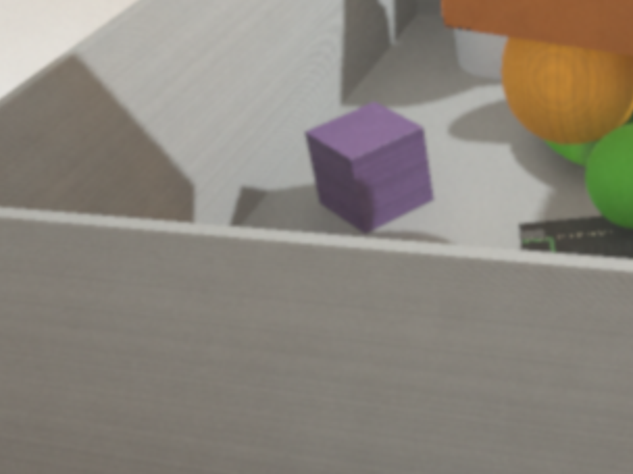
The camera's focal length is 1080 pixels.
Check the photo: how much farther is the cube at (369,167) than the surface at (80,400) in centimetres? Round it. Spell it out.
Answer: nineteen centimetres
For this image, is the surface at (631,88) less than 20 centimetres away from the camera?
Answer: no
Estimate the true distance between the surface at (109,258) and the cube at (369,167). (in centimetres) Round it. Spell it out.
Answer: twenty-seven centimetres
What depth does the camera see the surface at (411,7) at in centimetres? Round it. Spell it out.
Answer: ninety-five centimetres
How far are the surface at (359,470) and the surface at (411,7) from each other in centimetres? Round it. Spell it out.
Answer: sixty-one centimetres
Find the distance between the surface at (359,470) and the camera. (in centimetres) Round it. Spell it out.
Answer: forty-two centimetres
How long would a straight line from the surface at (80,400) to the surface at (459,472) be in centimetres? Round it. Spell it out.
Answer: sixteen centimetres
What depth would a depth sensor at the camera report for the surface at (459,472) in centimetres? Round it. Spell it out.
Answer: forty centimetres
